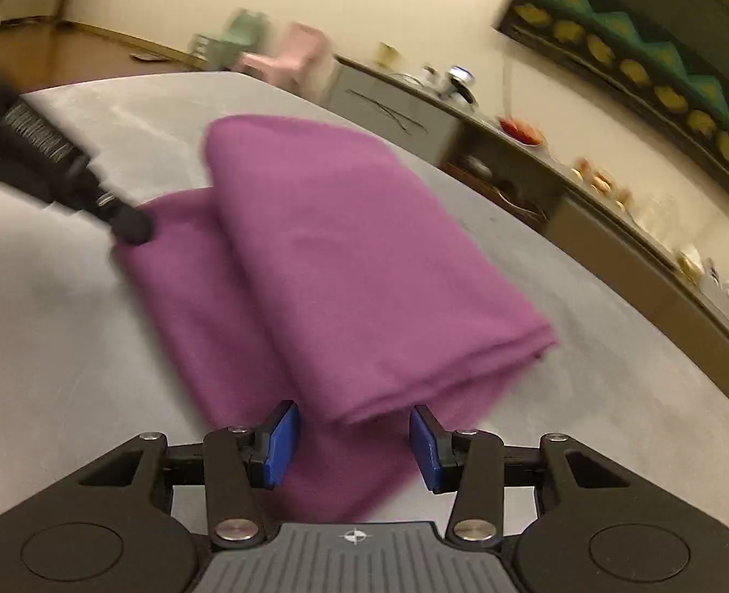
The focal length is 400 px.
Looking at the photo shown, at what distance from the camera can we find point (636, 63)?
1.16 m

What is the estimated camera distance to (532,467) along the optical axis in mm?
83

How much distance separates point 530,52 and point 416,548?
1.94m

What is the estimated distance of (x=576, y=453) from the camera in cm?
7.9

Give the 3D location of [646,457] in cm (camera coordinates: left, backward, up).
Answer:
(-24.9, -27.1, -13.6)

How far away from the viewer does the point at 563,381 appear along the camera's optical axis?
302 mm

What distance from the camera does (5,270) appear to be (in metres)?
0.17

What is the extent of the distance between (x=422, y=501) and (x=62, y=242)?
251 mm

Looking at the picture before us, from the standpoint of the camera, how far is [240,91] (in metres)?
0.57

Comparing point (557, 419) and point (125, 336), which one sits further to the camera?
point (557, 419)

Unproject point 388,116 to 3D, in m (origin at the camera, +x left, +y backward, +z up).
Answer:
(-0.103, -1.557, 0.742)

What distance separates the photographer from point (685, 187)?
4.297ft

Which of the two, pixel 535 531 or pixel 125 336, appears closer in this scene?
pixel 535 531

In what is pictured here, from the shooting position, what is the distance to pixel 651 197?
55.96 inches

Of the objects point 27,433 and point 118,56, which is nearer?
point 27,433

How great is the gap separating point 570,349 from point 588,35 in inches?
62.83

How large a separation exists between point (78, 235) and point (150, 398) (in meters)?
0.13
